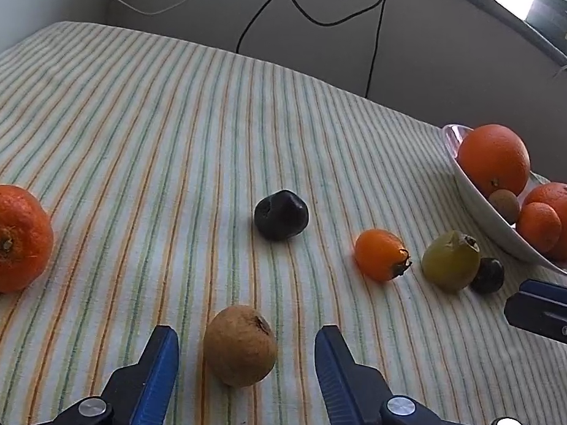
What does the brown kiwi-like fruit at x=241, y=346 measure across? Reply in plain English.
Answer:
My estimate is 0.025 metres.
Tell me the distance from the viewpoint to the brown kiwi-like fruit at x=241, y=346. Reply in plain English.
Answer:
0.115 metres from the camera.
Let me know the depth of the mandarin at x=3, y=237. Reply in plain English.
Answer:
Maybe 0.106 metres.
